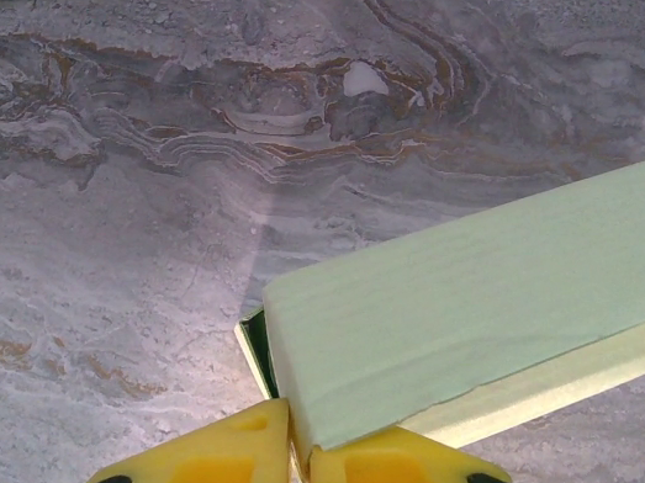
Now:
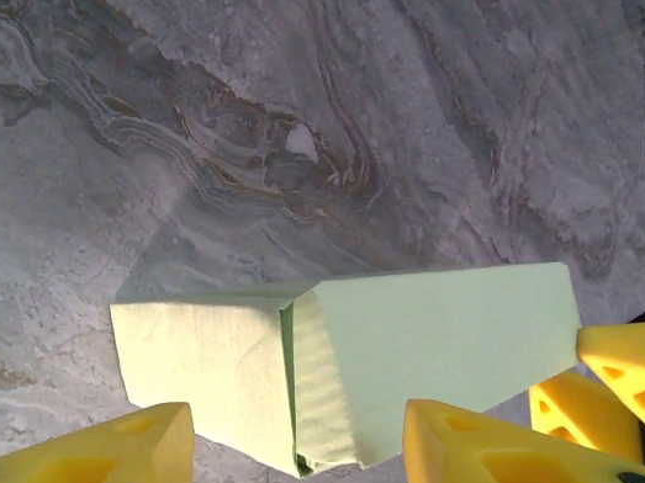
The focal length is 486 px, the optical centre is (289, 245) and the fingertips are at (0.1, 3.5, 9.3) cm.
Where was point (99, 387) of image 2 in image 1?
[222, 382]
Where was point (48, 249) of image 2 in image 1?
[143, 276]
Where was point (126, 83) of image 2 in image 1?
[163, 109]
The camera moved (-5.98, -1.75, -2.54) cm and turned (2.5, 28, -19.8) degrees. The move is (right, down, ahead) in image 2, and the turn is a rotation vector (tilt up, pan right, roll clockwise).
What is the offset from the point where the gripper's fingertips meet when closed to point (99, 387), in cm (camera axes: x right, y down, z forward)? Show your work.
In image 1: (222, 382)
Lens distortion: small
Corrected for the turn = (222, 382) rotated by (-2.5, -28, 19.8) degrees = (-125, 355)
Parallax in x = -125 - 99 = -224 px
Pixels from centre = -125 - 289 = -414 px
Depth = (focal length * move right - pixels from centre * move ahead) / parallax = (486 * (-5.98) - (-414) * (-2.54)) / (-224) = (-2906.28 - 1051.56) / (-224) = -3957.84 / (-224) = 17.7 cm
Right of the camera = (x - centre x) * depth / focal length = (99 - 289) * 17.7 / 486 = -6.9 cm
Down from the camera = (y - centre y) * depth / focal length = (387 - 245) * 17.7 / 486 = 5.2 cm
Offset = (right, down, depth) - fingertips = (-6.9, 5.2, 17.7) - (0.1, 3.5, 9.3) = (-7.0, 1.7, 8.4) cm
Between the fingers? no
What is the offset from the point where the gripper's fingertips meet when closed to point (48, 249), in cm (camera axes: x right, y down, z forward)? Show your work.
In image 1: (143, 276)
Lens distortion: small
Corrected for the turn = (143, 276) rotated by (-2.5, -28, 19.8) degrees = (-194, 191)
Parallax in x = -194 - 48 = -242 px
Pixels from centre = -194 - 289 = -483 px
Depth = (focal length * move right - pixels from centre * move ahead) / parallax = (486 * (-5.98) - (-483) * (-2.54)) / (-242) = (-2906.28 - 1226.82) / (-242) = -4133.1 / (-242) = 17.1 cm
Right of the camera = (x - centre x) * depth / focal length = (48 - 289) * 17.1 / 486 = -8.5 cm
Down from the camera = (y - centre y) * depth / focal length = (249 - 245) * 17.1 / 486 = 0.1 cm
Offset = (right, down, depth) - fingertips = (-8.5, 0.1, 17.1) - (0.1, 3.5, 9.3) = (-8.6, -3.4, 7.8) cm
Between the fingers? no
